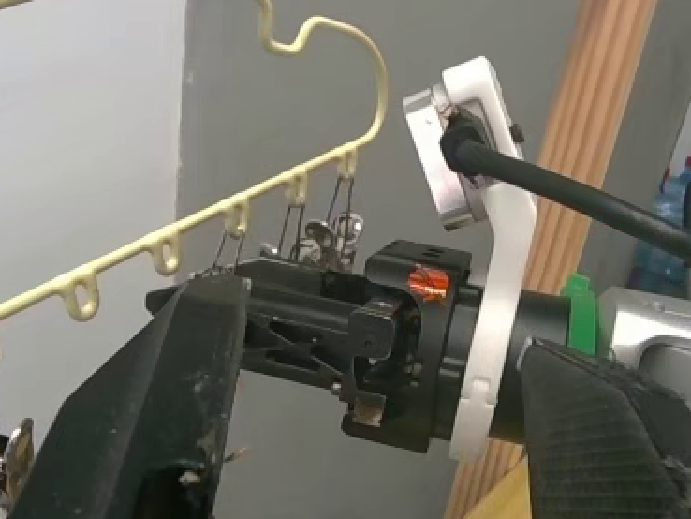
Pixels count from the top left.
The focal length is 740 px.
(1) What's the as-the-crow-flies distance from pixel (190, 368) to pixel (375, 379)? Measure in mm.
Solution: 128 millimeters
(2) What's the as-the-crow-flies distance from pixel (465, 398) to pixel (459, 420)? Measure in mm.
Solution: 7 millimeters
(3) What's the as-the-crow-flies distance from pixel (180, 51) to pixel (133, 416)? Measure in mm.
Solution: 1074 millimeters
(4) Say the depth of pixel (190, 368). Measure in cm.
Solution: 7.3 centimeters
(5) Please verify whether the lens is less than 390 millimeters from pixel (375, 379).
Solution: yes
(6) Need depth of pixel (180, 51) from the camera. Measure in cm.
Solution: 107.0 centimeters
